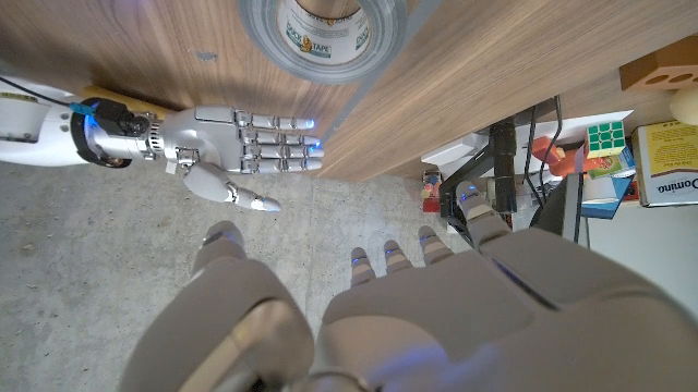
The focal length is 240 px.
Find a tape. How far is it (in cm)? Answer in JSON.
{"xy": [324, 33], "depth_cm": 24.6}
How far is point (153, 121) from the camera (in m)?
0.308
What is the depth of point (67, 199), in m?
0.622
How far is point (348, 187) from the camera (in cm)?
95.5
